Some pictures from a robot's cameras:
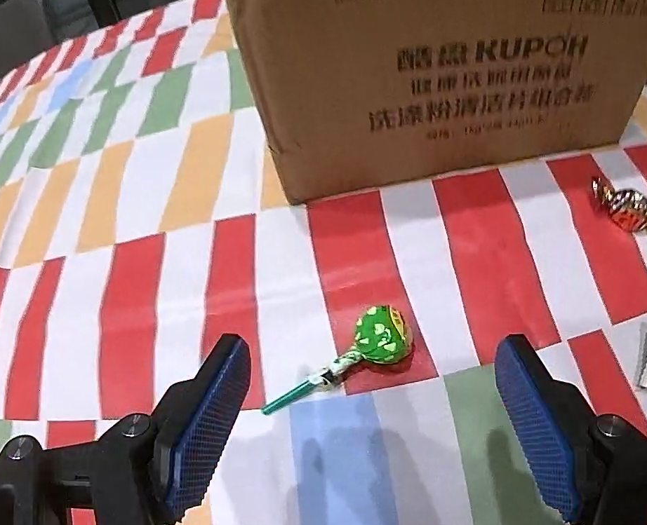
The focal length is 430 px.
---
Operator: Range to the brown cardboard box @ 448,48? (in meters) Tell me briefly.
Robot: About 0.173 meters from the camera.
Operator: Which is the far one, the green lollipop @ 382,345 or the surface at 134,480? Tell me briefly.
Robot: My answer is the green lollipop @ 382,345.
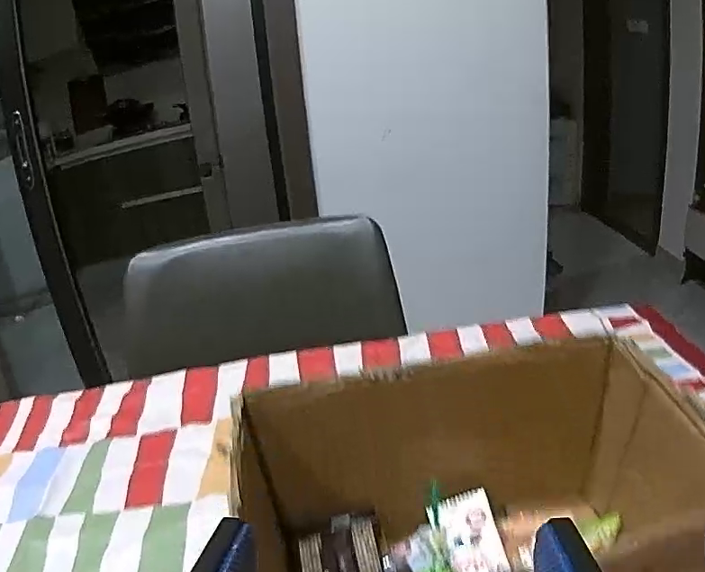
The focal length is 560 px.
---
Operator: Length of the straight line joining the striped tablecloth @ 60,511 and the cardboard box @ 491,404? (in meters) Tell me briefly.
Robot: approx 0.398 meters
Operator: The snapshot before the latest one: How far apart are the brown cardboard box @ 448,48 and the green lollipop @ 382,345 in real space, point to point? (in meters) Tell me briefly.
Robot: Approximately 0.137 meters.
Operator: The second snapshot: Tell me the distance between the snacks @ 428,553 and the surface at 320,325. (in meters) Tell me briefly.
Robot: Estimated: 0.449 meters.
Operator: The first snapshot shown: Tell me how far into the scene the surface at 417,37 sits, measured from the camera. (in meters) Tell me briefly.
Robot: It's 0.167 meters away.
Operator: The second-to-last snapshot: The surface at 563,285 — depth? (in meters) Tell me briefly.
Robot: That's 0.199 meters.
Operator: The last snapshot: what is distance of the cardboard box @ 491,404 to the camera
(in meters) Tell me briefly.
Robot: The depth is 0.323 meters.
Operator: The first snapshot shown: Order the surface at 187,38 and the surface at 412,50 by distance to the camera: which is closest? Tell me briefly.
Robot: It looks like the surface at 412,50 is nearer.
